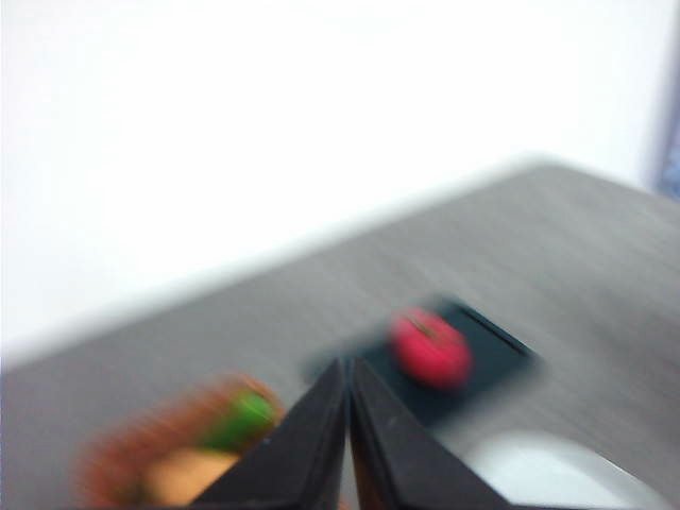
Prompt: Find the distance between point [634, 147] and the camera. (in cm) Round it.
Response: I'd estimate 140 centimetres.

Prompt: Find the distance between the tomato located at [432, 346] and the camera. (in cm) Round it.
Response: I'd estimate 58 centimetres.

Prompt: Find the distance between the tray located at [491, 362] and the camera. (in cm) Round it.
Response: I'd estimate 63 centimetres.

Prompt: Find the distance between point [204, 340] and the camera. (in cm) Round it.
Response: I'd estimate 70 centimetres.

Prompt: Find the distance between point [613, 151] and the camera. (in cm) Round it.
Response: I'd estimate 135 centimetres.

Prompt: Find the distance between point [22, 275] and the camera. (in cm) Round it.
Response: I'd estimate 65 centimetres.

